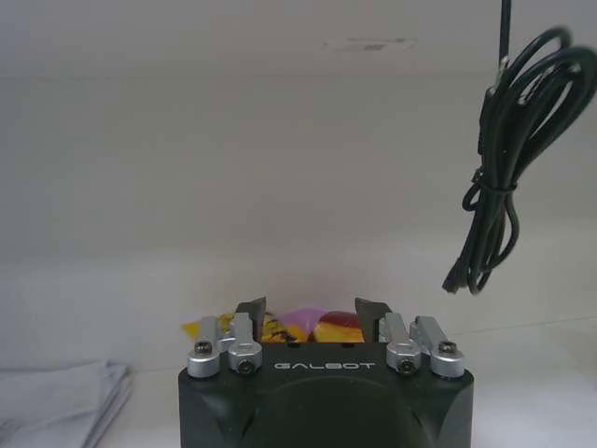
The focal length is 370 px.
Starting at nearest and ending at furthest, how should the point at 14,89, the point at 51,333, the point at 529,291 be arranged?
1. the point at 14,89
2. the point at 51,333
3. the point at 529,291

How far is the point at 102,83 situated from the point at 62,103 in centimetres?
4.8

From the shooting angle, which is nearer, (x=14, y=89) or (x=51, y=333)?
(x=14, y=89)

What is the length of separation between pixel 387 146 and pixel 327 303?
0.706 feet

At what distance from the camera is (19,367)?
432 millimetres

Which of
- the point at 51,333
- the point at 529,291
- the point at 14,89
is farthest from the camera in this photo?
the point at 529,291

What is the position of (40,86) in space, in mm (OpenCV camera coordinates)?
(-274, -152, 391)

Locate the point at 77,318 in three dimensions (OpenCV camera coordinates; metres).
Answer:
(-0.262, 0.111, 0.440)

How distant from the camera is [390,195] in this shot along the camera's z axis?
1.532 feet

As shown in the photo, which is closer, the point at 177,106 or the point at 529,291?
the point at 177,106

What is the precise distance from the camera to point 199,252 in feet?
1.467

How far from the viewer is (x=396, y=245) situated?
1.579 ft

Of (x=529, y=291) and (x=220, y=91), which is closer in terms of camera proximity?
(x=220, y=91)

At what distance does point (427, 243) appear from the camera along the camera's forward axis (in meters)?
0.483

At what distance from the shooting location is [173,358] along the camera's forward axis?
45.9 centimetres

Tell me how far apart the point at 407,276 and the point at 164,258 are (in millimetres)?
313

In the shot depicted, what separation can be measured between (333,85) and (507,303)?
0.392 metres

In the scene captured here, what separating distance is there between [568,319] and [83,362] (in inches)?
26.89

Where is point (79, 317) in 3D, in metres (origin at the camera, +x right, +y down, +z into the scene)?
(-0.260, 0.110, 0.440)

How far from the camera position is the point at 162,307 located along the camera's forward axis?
1.483 feet

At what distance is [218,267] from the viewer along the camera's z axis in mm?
455

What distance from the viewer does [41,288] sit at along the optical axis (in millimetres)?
426

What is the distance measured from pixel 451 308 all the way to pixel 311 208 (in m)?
0.240
